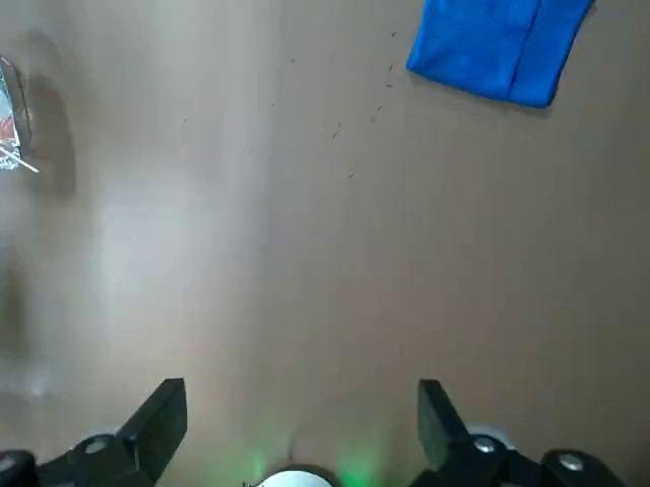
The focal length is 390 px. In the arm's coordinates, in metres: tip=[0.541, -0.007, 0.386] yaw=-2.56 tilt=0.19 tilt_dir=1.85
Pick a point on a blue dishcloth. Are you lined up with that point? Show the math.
Blue dishcloth: at (500, 50)
Spot straight below the gripper: (336, 202)
Gap right in the picture ≈ 0.185 m
Gap up in the picture ≈ 0.178 m
Picture right, in the arm's axes = (cos(yaw), sin(yaw)) = (cos(-2.56), sin(-2.56)) = (-0.836, -0.549)
Picture up, in the arm's axes = (-sin(yaw), cos(yaw)) = (0.549, -0.836)
Move = gap right × picture right + gap up × picture up = 0.185 × (-0.836, -0.549) + 0.178 × (0.549, -0.836) = (-0.057, -0.250) m
Target = tip + move = (0.541, -0.007) + (-0.057, -0.250) = (0.484, -0.257) m
Length of the move = √((-0.057)² + (-0.250)²) = 0.256 m
Lined up (within 0.02 m)? 0.256 ≥ 0.02, so no
